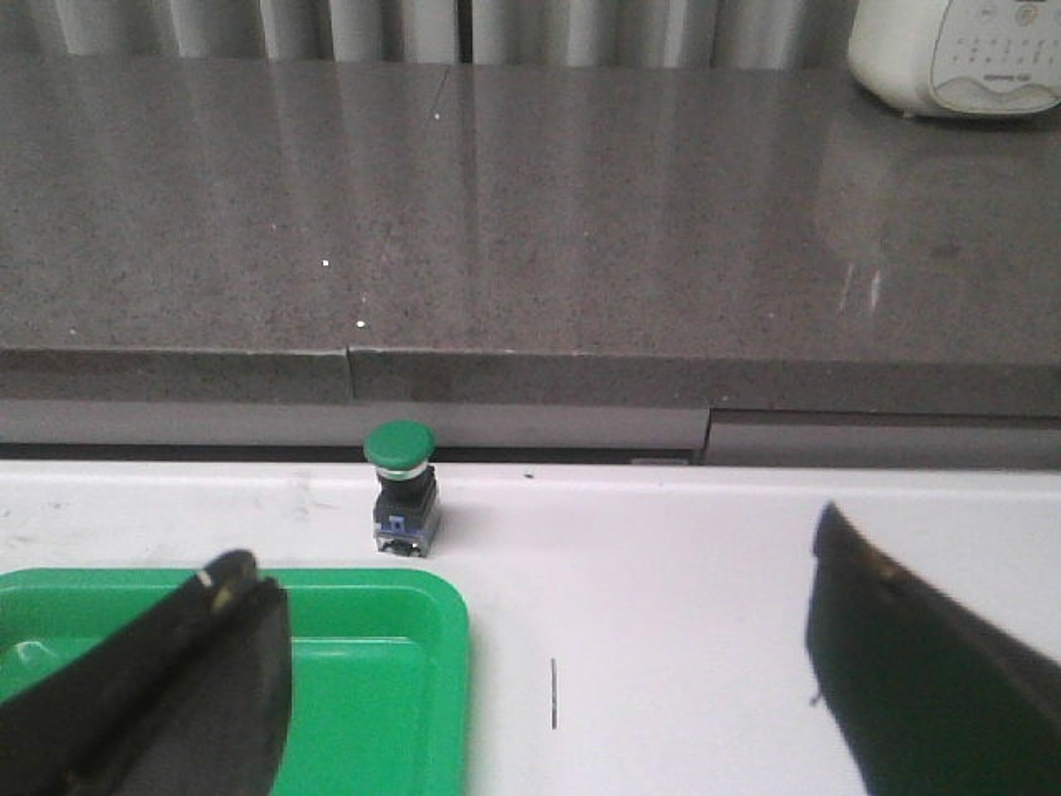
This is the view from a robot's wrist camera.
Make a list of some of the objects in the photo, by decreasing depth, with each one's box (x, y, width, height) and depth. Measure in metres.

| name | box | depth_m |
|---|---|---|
| white rice cooker | [849, 0, 212, 116] | 0.790 |
| green push button switch | [365, 420, 69, 51] | 0.448 |
| green plastic tray | [0, 569, 469, 227] | 0.426 |

